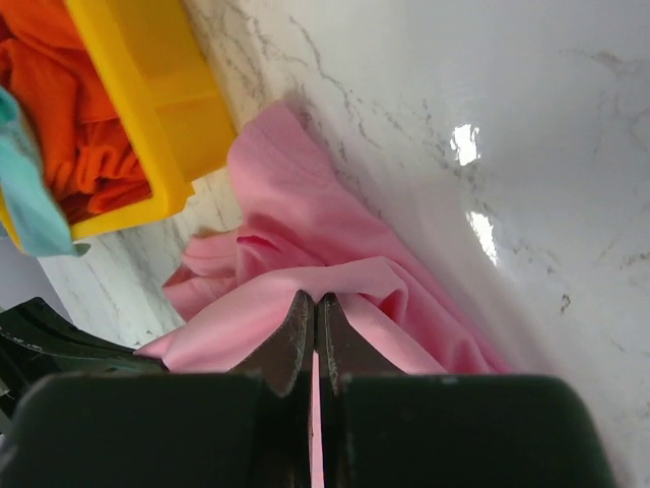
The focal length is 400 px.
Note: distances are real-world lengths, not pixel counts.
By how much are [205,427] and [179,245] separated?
1.057ft

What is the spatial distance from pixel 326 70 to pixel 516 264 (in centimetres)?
11.6

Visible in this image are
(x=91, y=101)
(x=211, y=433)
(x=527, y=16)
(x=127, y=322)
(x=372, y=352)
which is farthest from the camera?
(x=127, y=322)

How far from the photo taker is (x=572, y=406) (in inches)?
1.28

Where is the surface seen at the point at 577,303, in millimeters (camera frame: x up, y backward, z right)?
(-23, -152, 99)

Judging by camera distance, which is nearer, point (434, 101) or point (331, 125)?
point (434, 101)

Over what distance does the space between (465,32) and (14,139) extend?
21.8 centimetres

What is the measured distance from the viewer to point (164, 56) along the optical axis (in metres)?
0.193

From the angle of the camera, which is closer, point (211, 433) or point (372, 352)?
point (211, 433)

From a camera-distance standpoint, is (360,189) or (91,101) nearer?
(360,189)

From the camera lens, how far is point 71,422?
3.2 centimetres

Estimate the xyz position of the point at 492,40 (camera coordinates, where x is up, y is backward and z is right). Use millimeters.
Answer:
(69, -132, 57)

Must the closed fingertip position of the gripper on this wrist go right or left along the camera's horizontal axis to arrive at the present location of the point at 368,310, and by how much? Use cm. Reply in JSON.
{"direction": "right", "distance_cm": 2.1}

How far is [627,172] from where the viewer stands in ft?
0.411

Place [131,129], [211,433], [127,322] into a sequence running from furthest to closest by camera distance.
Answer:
1. [127,322]
2. [131,129]
3. [211,433]

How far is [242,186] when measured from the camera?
195 millimetres

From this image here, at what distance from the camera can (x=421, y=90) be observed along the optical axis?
154mm

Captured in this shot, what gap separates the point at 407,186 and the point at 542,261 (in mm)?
62

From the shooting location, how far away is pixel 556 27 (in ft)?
0.396

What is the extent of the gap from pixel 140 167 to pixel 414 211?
165 mm

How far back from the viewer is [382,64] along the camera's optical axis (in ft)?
0.522

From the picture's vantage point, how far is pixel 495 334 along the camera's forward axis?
181mm

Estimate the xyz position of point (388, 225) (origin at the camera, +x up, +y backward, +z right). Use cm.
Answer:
(1.0, -19.1, 3.1)

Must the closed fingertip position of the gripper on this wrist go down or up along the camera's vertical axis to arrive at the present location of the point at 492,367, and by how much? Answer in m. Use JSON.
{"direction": "down", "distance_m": 0.036}

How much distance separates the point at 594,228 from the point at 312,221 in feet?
0.368

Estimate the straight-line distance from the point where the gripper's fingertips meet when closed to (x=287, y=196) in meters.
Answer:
0.060

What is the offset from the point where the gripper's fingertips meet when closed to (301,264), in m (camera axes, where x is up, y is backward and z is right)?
(0.011, -0.049, -0.009)
